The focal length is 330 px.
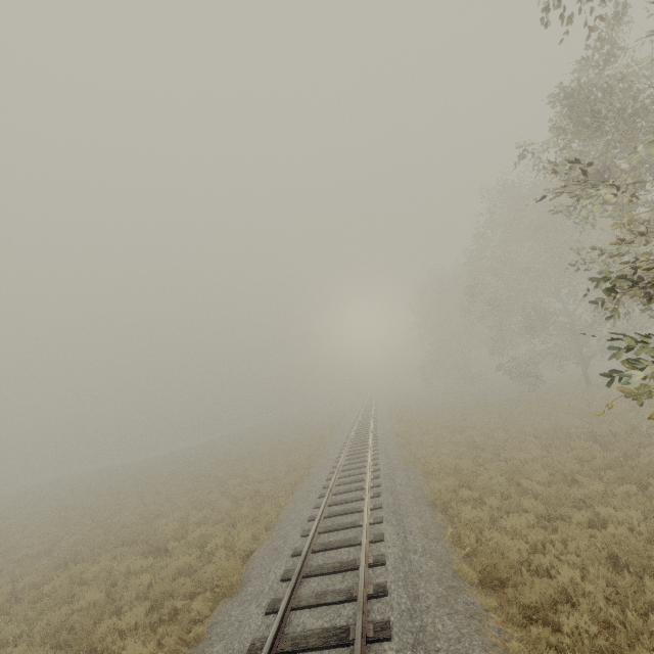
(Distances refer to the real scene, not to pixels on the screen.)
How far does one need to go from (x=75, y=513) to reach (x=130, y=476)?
492 inches

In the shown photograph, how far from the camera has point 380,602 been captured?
6.18m

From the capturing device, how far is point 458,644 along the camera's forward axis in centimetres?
509

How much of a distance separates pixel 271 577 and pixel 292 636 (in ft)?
8.08

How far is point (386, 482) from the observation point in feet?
42.6

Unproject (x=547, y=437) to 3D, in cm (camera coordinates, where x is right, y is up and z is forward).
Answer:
(951, -479, 1412)

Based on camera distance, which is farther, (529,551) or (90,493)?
(90,493)

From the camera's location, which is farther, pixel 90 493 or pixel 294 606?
pixel 90 493

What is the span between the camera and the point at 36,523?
20.8 metres

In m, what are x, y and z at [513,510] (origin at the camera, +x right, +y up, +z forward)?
(5.39, -5.30, 9.45)

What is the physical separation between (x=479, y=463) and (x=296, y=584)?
10.1 meters

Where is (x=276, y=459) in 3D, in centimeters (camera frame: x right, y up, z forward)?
(-391, -1022, 2525)

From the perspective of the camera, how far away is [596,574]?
6.20 m

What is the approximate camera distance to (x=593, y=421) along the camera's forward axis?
15148mm

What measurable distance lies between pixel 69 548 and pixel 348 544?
555 inches

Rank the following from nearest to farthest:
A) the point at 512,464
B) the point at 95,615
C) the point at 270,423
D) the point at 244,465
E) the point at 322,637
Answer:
the point at 322,637
the point at 95,615
the point at 512,464
the point at 244,465
the point at 270,423

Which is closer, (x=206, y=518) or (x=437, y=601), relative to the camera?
(x=437, y=601)

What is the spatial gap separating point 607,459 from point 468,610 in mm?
8268

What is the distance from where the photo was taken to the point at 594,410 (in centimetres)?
1791

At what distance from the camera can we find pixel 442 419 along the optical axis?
26.3 m

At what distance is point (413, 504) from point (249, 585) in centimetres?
546

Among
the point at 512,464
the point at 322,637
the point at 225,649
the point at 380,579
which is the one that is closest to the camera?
the point at 322,637
